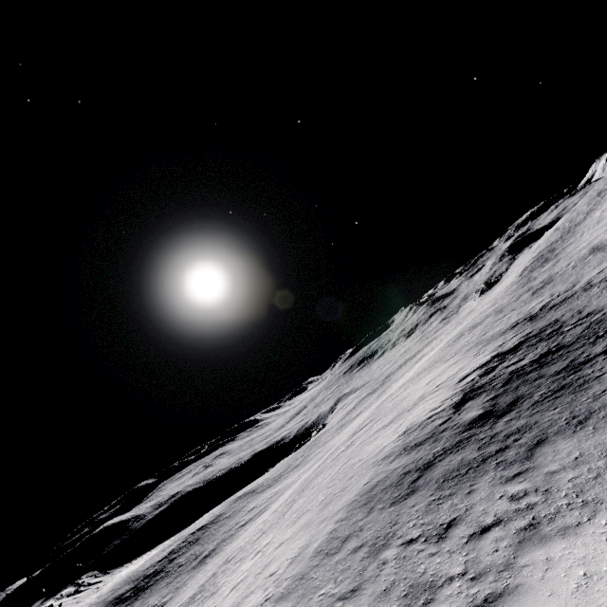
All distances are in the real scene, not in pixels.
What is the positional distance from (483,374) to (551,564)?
15.7m

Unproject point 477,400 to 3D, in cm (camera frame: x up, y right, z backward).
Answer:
(-506, 905, -1579)

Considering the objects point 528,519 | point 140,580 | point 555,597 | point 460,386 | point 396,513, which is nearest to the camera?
point 555,597

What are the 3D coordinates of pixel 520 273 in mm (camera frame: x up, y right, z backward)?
(6681, 48467, -67875)

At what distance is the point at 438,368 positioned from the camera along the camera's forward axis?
3127 cm

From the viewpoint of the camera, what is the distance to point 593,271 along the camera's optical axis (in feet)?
93.9

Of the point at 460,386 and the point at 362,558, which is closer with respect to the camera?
the point at 362,558

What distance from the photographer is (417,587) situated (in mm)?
6734

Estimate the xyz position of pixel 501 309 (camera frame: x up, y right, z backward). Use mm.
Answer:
(-862, 27651, -42438)

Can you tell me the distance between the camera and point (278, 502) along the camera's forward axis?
117ft

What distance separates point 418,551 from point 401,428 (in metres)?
12.0

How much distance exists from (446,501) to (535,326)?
2016 cm

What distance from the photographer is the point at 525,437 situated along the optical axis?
33.6 ft

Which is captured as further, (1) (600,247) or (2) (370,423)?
(1) (600,247)

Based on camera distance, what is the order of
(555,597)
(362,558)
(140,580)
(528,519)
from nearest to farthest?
(555,597) → (528,519) → (362,558) → (140,580)

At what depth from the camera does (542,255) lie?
6750cm

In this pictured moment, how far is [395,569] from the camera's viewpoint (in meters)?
7.68

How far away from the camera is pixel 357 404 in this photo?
79.4 metres

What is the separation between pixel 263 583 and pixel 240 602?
128cm

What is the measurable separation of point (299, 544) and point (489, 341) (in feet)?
78.0

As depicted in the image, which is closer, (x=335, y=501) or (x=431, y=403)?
(x=335, y=501)

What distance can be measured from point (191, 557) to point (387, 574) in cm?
5177

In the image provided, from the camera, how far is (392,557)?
8211 millimetres
